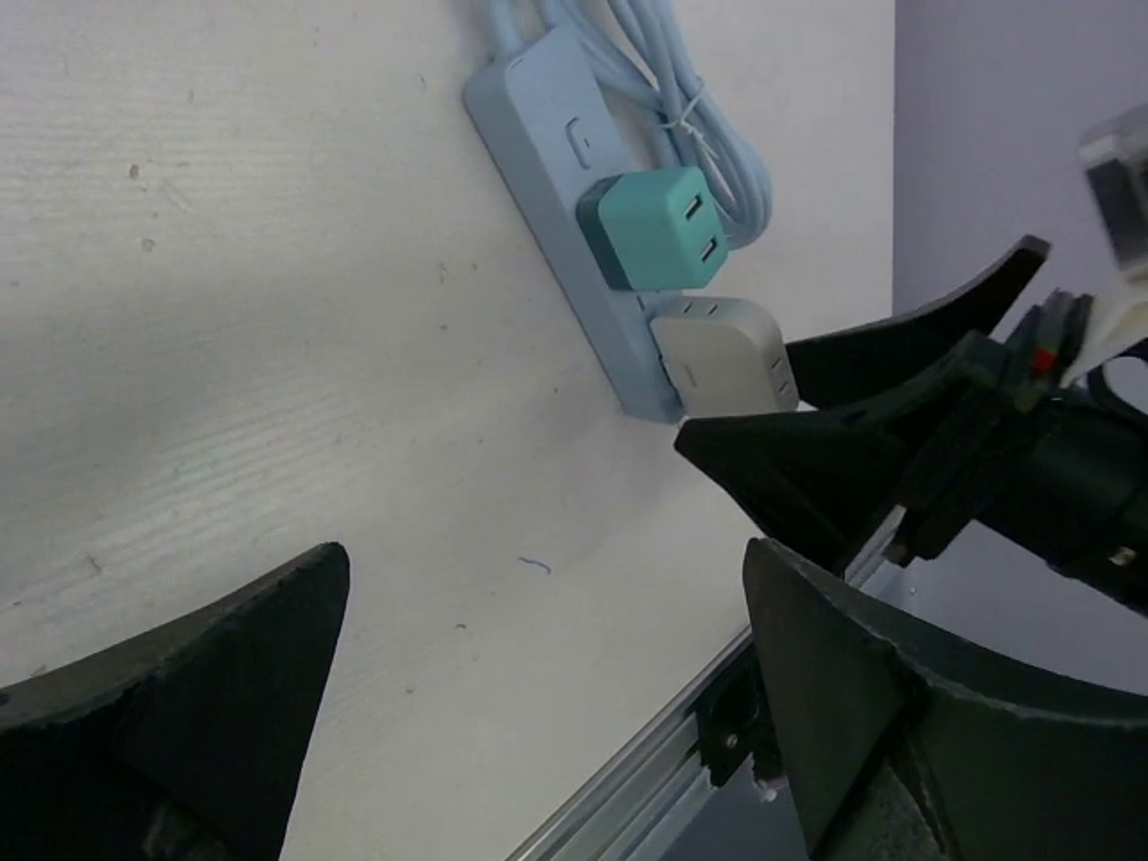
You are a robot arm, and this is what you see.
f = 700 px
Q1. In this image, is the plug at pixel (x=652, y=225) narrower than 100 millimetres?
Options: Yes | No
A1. Yes

